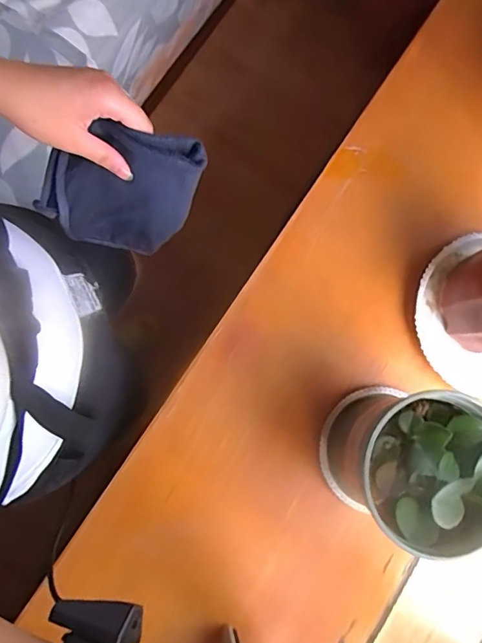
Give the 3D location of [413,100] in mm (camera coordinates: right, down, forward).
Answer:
(242, -311, 713)

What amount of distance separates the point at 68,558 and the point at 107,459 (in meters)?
0.219

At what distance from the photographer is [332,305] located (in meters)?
0.673

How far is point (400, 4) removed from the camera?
4.673 feet

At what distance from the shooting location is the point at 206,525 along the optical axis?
2.031ft

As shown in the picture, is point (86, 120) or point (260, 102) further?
point (260, 102)

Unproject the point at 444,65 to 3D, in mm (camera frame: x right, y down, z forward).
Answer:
(281, -352, 698)

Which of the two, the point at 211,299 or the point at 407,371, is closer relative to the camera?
the point at 407,371

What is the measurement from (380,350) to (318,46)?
121.5 cm

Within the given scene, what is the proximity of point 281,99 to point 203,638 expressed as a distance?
4.574ft

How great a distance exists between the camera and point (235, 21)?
151.9 cm

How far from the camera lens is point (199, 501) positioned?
0.626 m

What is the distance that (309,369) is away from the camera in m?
0.653

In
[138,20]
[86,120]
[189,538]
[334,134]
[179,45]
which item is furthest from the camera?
[334,134]

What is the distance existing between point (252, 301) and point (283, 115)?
1.023 metres

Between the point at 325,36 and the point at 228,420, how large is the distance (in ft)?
4.375

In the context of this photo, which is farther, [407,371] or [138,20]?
[138,20]

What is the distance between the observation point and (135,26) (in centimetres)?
103.4

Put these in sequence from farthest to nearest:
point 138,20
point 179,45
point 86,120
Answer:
point 179,45 → point 138,20 → point 86,120

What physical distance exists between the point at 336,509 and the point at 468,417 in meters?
0.217

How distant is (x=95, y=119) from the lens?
0.413 m

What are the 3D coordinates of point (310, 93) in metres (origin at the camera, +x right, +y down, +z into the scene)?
(0.207, -0.679, 1.510)

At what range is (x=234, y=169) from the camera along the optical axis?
5.031ft
